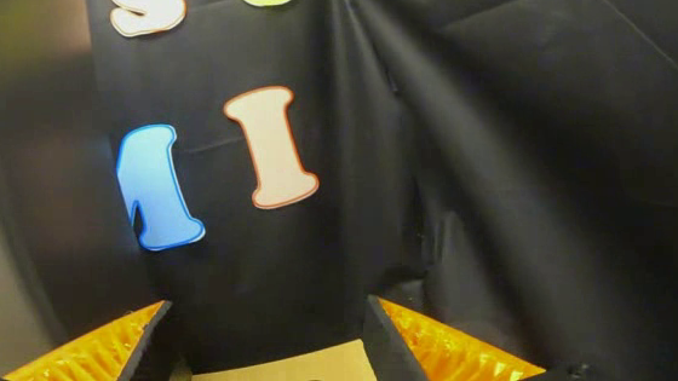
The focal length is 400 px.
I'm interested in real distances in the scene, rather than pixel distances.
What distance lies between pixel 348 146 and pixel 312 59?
271 millimetres

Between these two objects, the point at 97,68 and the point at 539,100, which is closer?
the point at 539,100

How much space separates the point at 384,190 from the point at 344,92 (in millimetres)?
300

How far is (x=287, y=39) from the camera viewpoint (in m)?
0.909

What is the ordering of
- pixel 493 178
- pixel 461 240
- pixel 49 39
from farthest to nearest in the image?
pixel 461 240
pixel 493 178
pixel 49 39

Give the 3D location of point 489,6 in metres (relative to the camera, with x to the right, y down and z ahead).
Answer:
(0.276, -0.343, 0.563)

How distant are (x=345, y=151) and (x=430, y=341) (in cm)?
87.1

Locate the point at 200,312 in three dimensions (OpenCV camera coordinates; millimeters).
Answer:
(-313, 338, 834)

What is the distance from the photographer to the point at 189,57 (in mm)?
809

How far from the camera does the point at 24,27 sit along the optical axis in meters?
0.252

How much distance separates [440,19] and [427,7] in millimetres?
48

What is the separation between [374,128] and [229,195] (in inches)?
15.69

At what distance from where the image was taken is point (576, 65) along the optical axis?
0.463 metres

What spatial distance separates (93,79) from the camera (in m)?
0.468

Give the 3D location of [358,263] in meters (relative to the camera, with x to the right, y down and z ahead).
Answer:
(0.056, 0.213, 0.988)

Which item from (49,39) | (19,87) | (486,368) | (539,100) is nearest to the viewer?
(486,368)

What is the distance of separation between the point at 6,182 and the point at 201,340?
75.6cm

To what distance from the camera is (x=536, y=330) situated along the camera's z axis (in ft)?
2.088

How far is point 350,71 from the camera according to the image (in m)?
0.963

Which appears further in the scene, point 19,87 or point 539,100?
point 539,100

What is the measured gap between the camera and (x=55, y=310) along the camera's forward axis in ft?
0.794

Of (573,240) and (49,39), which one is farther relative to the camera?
(573,240)

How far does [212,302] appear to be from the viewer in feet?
2.779
